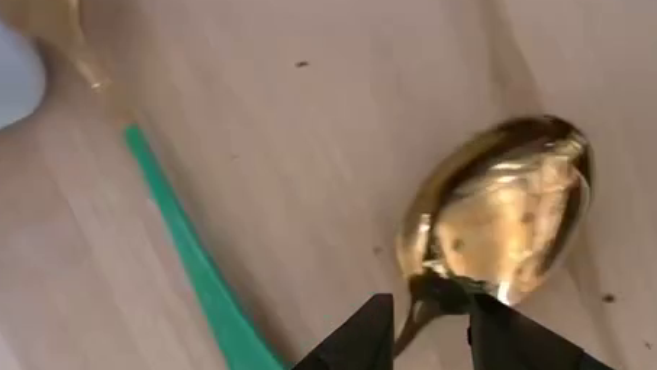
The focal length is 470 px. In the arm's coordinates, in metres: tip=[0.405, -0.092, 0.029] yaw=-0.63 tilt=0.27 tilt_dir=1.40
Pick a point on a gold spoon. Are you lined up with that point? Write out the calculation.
Gold spoon: pixel (499, 216)
Where the gripper would land: (442, 298)
Error right in the picture ≈ 0.014 m
Error up in the picture ≈ 0.021 m
Picture right, in the arm's axes = (cos(yaw), sin(yaw)) = (cos(-0.63), sin(-0.63)) = (0.808, -0.589)
Picture up, in the arm's axes = (-sin(yaw), cos(yaw)) = (0.589, 0.808)
Move = error right × picture right + error up × picture up = 0.014 × (0.808, -0.589) + 0.021 × (0.589, 0.808) = (0.024, 0.009) m
Target = tip + move = (0.405, -0.092) + (0.024, 0.009) = (0.429, -0.083) m
Distance to move = √(0.024² + 0.009²) = 0.026 m
Lined up (within 0.02 m)? 0.026 ≥ 0.02, so no
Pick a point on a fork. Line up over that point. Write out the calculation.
Fork: pixel (187, 248)
Where the gripper would land: (442, 298)
Error right in the picture ≈ -0.079 m
Error up in the picture ≈ 0.010 m
Picture right, in the arm's axes = (cos(yaw), sin(yaw)) = (cos(-0.63), sin(-0.63)) = (0.808, -0.589)
Picture up, in the arm's axes = (-sin(yaw), cos(yaw)) = (0.589, 0.808)
Move = error right × picture right + error up × picture up = -0.079 × (0.808, -0.589) + 0.010 × (0.589, 0.808) = (-0.058, 0.055) m
Target = tip + move = (0.405, -0.092) + (-0.058, 0.055) = (0.347, -0.037) m
Distance to move = √((-0.058)² + 0.055²) = 0.080 m
Lined up to begin with (within 0.02 m)? 0.080 ≥ 0.02, so no
